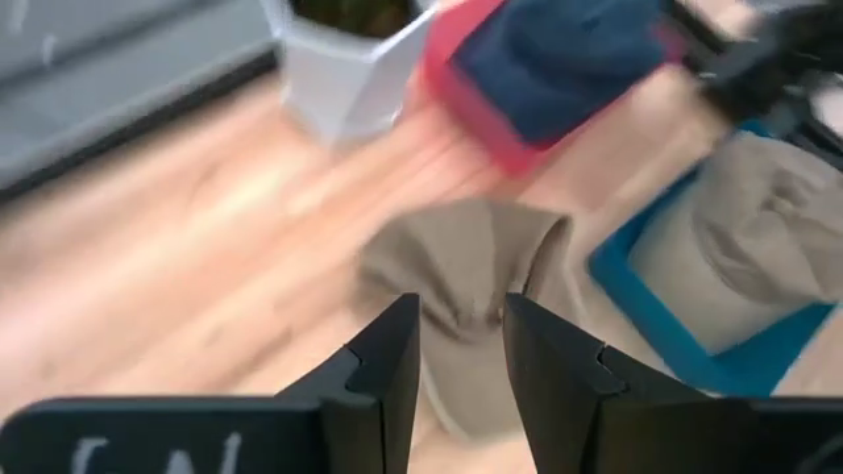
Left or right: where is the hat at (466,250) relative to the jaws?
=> right
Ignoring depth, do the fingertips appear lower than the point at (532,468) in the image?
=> no
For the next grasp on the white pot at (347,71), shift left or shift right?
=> left
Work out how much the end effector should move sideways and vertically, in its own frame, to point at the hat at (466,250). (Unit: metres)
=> right: 0.028 m / down: 0.090 m
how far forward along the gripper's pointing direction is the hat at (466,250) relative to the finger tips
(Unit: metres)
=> 0.275 m
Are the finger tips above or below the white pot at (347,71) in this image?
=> below
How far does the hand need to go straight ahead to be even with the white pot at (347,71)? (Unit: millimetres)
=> 275 mm
